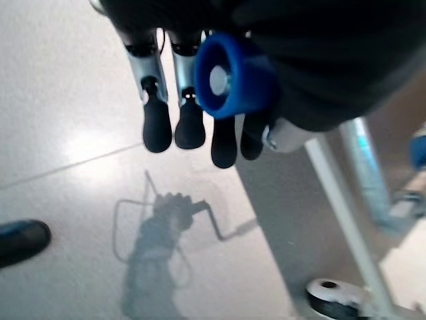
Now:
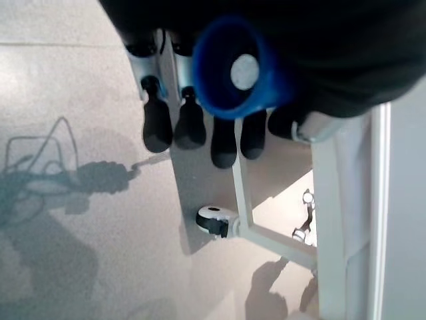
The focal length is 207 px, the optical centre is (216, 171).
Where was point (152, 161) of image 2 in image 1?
[241, 232]
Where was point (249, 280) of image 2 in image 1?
out of view
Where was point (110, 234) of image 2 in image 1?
out of view
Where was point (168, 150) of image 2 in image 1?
[256, 216]
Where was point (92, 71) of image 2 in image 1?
[175, 157]
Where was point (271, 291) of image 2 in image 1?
out of view
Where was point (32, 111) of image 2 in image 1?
[130, 209]
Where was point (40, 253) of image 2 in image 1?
out of view
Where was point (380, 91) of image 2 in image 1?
on the gripper
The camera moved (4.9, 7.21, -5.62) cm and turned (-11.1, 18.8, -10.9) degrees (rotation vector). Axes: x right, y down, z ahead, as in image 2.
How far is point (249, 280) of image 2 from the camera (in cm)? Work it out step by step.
In image 1: out of view, so can't triangulate
Depth ≈ 83.0 cm
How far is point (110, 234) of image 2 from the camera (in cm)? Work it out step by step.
In image 1: out of view, so can't triangulate
Depth ≈ 50.8 cm
